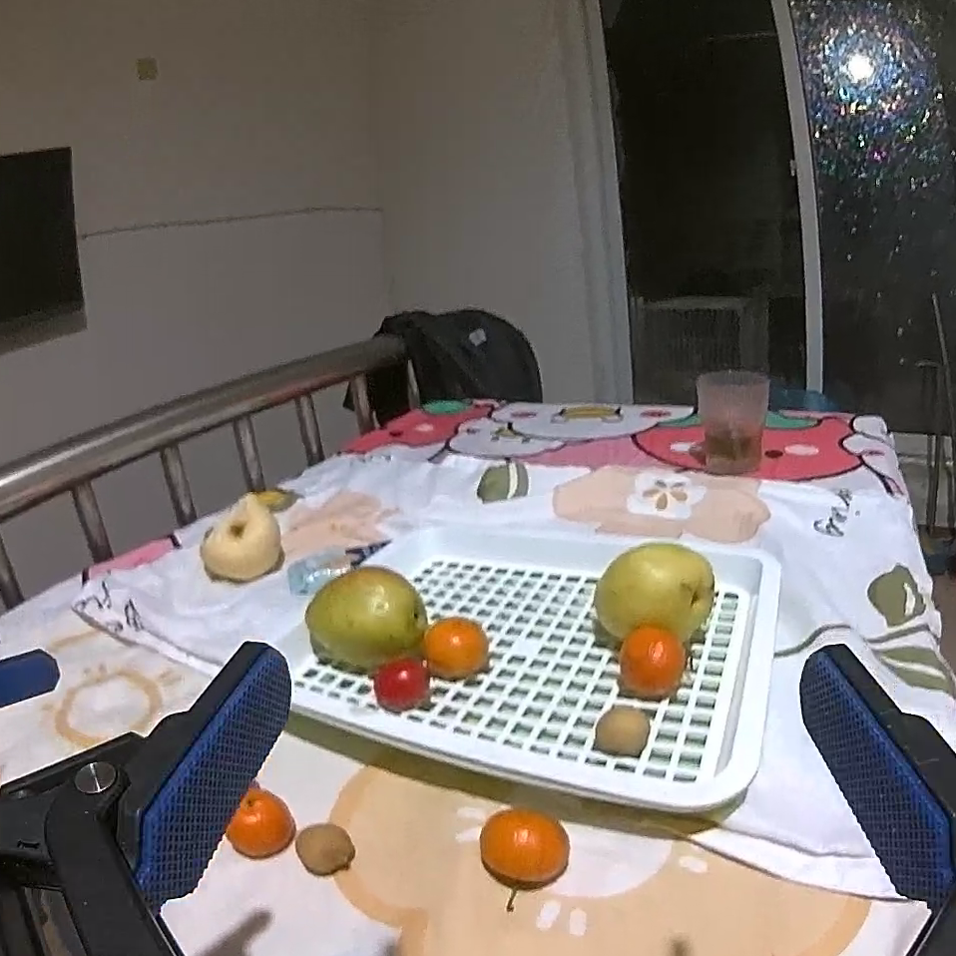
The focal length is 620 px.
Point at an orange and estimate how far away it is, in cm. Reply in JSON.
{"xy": [652, 653], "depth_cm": 32.5}
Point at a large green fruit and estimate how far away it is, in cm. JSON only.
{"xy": [369, 617], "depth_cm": 35.9}
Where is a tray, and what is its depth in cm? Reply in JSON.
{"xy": [519, 720], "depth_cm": 32.6}
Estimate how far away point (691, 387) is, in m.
2.316
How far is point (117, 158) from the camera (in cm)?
135.9
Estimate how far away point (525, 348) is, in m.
1.406
